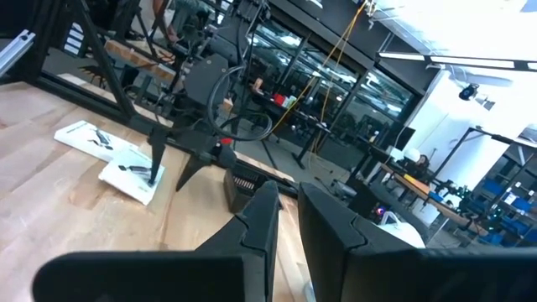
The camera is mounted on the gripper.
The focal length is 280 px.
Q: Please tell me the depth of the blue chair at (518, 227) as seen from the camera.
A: About 300.6 cm
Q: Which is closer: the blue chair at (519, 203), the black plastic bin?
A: The black plastic bin
